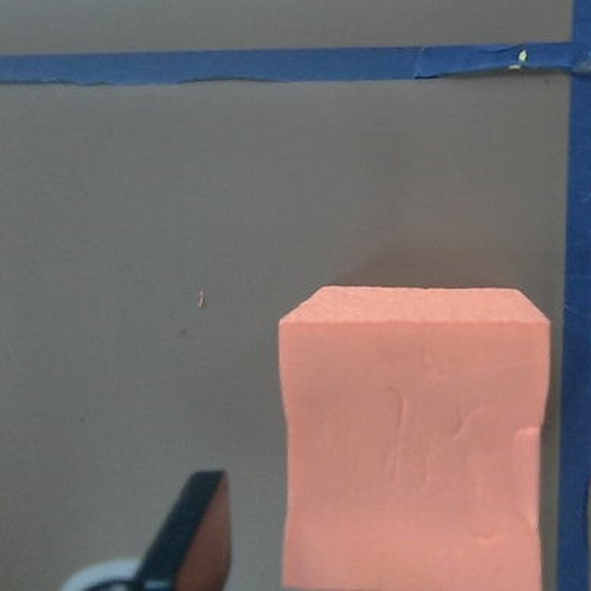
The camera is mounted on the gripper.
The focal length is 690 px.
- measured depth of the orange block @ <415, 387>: 15.1 cm
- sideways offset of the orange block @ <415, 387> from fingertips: left: 0.4 cm
